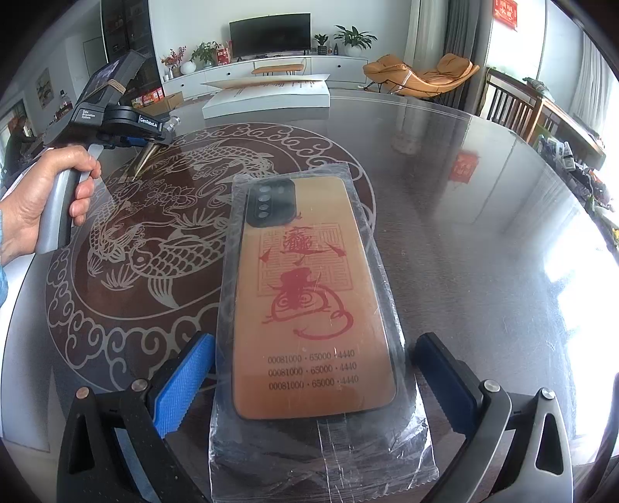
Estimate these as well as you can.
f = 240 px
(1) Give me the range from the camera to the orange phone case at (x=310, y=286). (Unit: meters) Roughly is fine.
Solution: around 0.11 meters
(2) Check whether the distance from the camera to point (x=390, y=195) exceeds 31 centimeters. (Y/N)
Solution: N
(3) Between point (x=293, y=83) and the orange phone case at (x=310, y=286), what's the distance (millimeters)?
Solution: around 395 millimeters
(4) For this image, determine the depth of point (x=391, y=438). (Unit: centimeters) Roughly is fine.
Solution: around 8 centimeters
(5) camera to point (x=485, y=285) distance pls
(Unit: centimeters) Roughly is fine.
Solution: around 13 centimeters
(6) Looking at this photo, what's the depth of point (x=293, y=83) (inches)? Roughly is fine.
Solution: around 13 inches
